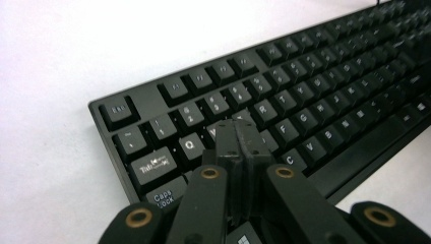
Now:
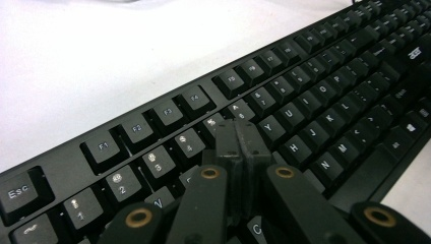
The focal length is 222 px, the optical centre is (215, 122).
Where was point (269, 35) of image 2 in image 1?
[301, 24]
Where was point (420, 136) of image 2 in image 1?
[428, 115]
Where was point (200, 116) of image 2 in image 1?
[246, 76]
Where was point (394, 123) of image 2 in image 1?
[407, 102]
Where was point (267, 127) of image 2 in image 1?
[300, 90]
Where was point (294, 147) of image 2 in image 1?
[320, 108]
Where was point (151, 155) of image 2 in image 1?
[211, 98]
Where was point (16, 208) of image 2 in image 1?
[118, 120]
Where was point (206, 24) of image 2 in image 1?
[248, 11]
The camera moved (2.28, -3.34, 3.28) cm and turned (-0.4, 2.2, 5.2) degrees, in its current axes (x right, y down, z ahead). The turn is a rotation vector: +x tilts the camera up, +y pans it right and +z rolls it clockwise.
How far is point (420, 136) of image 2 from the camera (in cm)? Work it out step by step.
In image 1: (428, 115)
Lens distortion: small
Corrected for the turn = (428, 115) rotated by (0.4, -2.2, -5.2) degrees = (411, 95)
Shift in y = 95 - 136 = -41 px
Pixels from centre = 95 - 122 = -27 px
Depth = (focal length * move down - pixels from centre * move ahead) / shift = (222 * (-3.34) - (-27) * 3.28) / (-41) = (-741.48 - (-88.56)) / (-41) = -652.92 / (-41) = 15.9 cm
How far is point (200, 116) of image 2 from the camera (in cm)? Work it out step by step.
In image 1: (246, 76)
Lens distortion: small
Corrected for the turn = (246, 76) rotated by (0.4, -2.2, -5.2) degrees = (233, 72)
Shift in y = 72 - 116 = -44 px
Pixels from centre = 72 - 122 = -50 px
Depth = (focal length * move down - pixels from centre * move ahead) / shift = (222 * (-3.34) - (-50) * 3.28) / (-44) = (-741.48 - (-164)) / (-44) = -577.48 / (-44) = 13.1 cm
